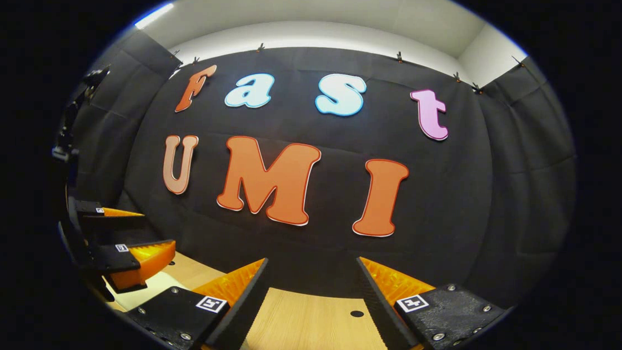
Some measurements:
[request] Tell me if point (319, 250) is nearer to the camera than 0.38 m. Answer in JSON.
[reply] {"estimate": false}
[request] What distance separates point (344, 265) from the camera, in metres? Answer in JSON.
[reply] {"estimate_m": 0.553}
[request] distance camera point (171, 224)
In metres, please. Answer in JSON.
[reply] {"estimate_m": 0.631}
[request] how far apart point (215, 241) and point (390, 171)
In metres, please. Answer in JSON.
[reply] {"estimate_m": 0.741}
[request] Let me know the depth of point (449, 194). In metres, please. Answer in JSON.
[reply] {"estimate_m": 0.531}
